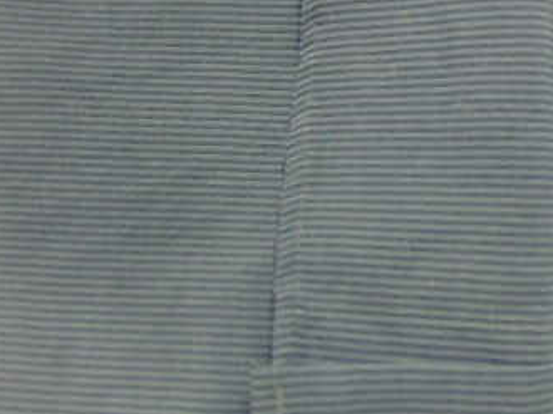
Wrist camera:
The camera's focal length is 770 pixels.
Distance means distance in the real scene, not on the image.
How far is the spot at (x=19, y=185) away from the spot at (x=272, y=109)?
8.2 cm

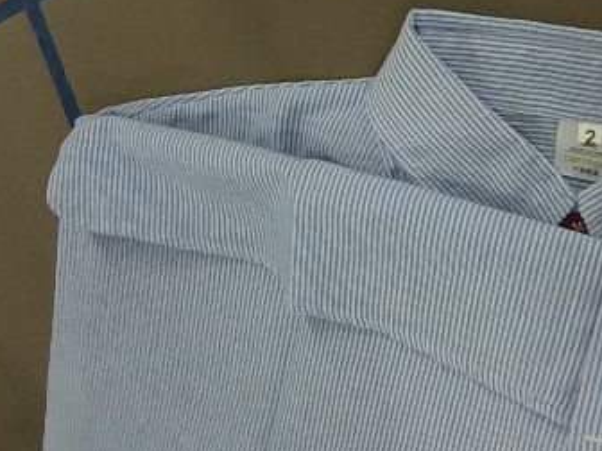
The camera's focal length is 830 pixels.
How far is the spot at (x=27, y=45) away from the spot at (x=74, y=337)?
15.5 cm

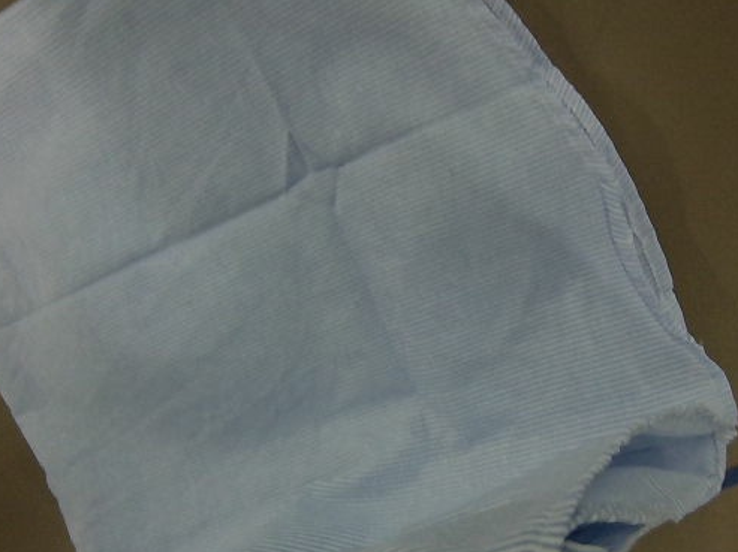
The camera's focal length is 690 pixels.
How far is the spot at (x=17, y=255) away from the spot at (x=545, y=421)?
29.6 cm

